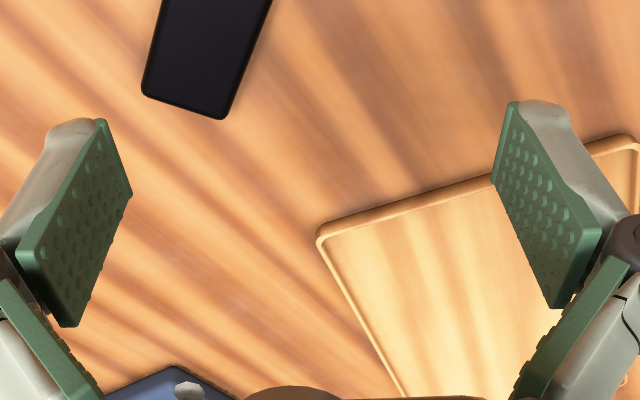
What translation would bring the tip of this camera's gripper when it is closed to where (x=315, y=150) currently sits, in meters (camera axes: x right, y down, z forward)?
(0.000, -0.018, 0.200)

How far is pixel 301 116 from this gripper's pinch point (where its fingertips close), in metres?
0.185

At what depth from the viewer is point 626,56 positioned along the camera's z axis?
30.3 cm

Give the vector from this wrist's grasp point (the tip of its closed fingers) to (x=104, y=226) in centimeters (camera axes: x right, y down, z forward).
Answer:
(-4.8, 2.0, -1.2)

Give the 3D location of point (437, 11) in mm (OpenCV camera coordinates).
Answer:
(62, -99, 278)

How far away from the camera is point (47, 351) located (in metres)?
0.080

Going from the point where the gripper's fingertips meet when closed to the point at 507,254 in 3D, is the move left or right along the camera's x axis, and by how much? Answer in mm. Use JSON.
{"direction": "right", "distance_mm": 147}

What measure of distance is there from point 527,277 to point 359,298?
13.7 cm

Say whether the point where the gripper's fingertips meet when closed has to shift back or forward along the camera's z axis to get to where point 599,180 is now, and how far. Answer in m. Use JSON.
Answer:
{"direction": "back", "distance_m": 0.031}

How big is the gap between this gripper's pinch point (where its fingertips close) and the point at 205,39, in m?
0.157

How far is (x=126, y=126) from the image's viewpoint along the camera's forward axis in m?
0.315

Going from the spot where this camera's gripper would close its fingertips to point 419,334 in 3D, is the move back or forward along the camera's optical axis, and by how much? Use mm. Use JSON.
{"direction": "forward", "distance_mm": 341}

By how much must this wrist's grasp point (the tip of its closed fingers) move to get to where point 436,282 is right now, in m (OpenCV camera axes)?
(0.097, 0.080, 0.291)

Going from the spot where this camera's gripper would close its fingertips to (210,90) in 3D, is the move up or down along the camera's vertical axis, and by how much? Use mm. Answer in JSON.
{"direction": "up", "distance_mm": 46}

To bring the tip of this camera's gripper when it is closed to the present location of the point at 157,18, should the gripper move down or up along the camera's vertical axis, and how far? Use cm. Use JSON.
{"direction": "up", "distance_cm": 7.7}

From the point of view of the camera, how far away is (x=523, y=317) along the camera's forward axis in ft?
1.536

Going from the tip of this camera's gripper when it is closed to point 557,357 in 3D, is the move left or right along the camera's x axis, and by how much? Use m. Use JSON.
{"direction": "right", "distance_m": 0.037}

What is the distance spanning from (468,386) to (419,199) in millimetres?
285

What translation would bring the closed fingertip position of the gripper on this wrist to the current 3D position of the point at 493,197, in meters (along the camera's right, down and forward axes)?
(0.123, 0.012, 0.230)

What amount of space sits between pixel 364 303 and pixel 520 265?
0.420ft
